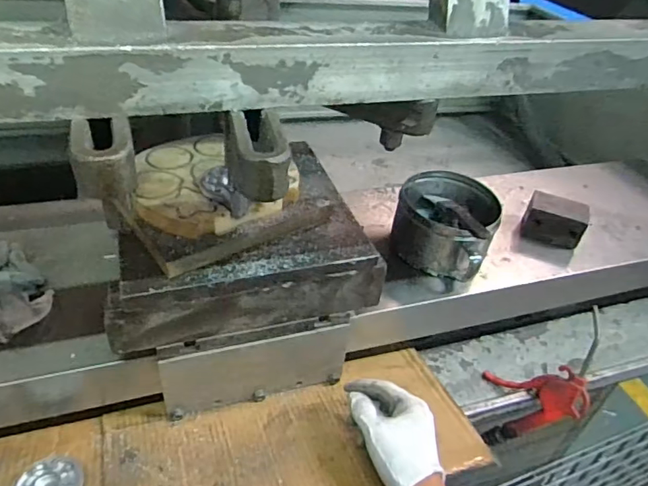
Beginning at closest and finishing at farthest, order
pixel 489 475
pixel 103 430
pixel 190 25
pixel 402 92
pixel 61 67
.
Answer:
1. pixel 61 67
2. pixel 190 25
3. pixel 402 92
4. pixel 103 430
5. pixel 489 475

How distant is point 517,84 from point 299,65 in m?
0.17

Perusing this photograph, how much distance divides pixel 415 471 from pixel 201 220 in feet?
1.04

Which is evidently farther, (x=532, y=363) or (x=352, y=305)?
(x=532, y=363)

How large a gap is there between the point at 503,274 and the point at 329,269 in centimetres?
32.6

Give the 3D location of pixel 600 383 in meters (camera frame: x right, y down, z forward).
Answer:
(0.408, 0.207, 0.746)

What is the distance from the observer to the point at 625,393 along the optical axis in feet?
5.74

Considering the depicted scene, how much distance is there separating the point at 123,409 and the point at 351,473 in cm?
27.3

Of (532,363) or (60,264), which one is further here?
(532,363)

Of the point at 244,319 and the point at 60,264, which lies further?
the point at 60,264

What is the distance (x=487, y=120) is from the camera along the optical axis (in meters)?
1.31

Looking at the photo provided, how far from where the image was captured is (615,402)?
5.746 ft

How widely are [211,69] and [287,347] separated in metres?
0.38

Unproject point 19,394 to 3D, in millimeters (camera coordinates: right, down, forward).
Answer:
(-337, 168, 554)

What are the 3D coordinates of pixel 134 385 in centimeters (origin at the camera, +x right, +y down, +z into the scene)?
(-22.3, 16.8, 59.2)

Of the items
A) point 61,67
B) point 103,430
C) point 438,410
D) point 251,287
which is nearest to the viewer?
point 61,67

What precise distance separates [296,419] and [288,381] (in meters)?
0.05

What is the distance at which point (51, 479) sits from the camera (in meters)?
0.49

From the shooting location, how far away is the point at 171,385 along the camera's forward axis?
1.783ft

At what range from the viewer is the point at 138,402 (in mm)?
593

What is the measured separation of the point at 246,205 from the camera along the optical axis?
508mm

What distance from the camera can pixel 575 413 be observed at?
649 millimetres

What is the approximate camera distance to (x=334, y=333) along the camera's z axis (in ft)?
1.97
